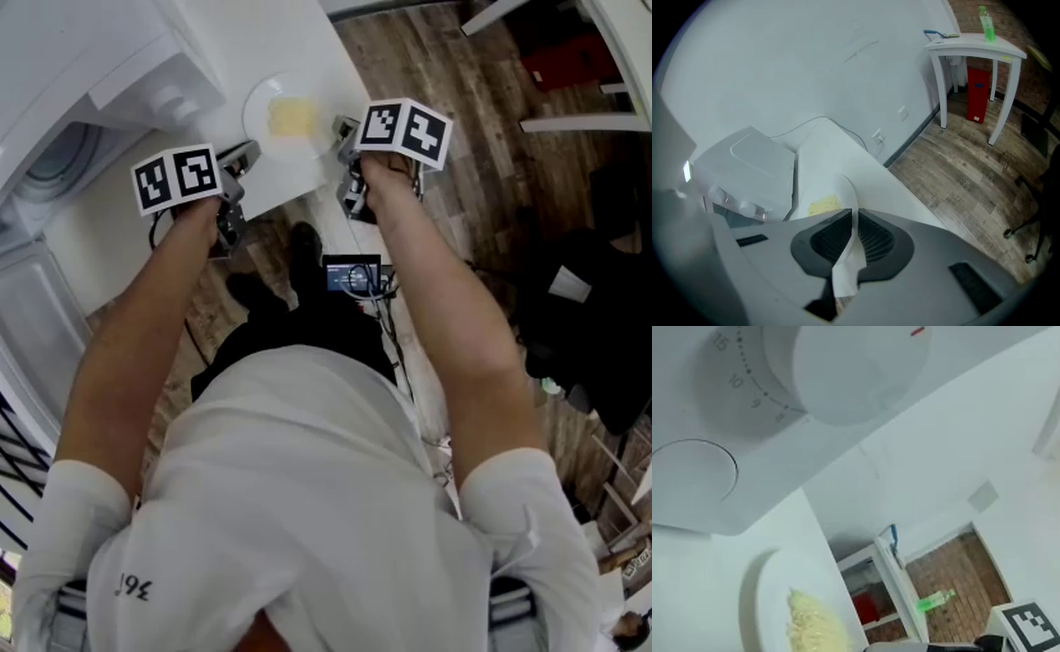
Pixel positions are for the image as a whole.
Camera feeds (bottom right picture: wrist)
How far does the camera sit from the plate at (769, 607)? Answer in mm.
109
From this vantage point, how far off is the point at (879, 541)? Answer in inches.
43.1
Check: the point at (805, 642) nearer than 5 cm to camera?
nope
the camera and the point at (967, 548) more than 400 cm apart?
nope
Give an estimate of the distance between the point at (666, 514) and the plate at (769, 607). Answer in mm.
84
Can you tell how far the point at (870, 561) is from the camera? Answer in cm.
116.8
